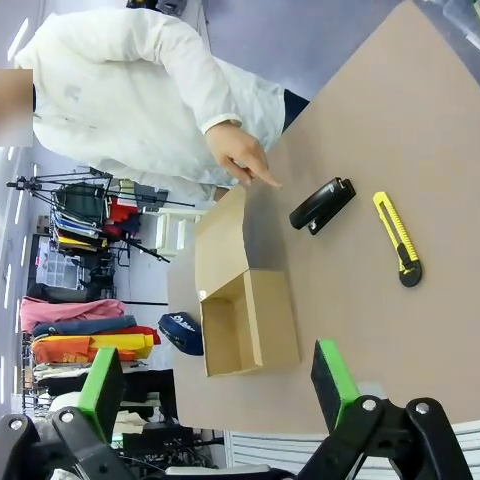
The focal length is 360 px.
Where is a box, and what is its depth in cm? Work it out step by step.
Location: (225, 285)
Edge pixels: (231, 190), (253, 370)
Apparent size = √((253 - 231)² + (370 - 190)²) = 181 px
Physical size ≈ 40.9 cm
Distance from the camera = focal length × physical size / apparent size = 360 × 40.9 / 181 = 81.3 cm
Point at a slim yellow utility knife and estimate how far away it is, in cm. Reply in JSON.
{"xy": [409, 262], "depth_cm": 43.2}
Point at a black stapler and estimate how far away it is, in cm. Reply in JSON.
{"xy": [321, 207], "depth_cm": 56.8}
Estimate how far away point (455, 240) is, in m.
0.376
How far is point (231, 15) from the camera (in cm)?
317.2
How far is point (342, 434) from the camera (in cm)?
8.9
